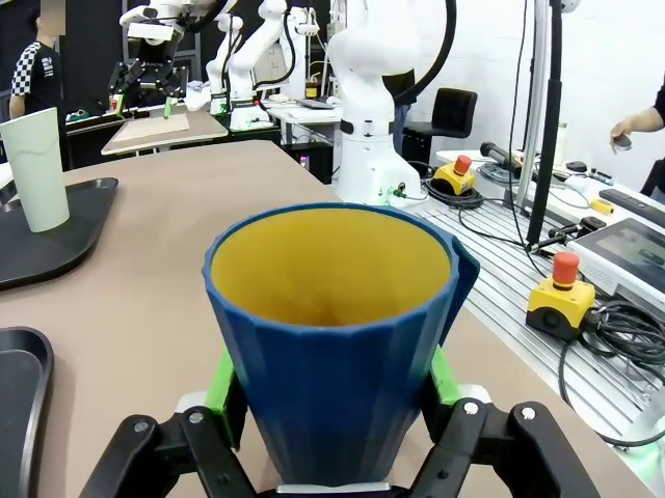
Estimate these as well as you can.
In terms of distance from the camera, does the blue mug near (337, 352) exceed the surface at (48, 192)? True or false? False
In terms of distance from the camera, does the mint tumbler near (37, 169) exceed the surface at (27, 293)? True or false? True
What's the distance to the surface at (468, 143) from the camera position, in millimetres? About 2740 millimetres
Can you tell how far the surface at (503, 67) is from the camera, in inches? About 88.4 inches
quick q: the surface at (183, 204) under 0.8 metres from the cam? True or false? True
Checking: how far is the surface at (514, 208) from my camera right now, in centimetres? About 85.9 centimetres
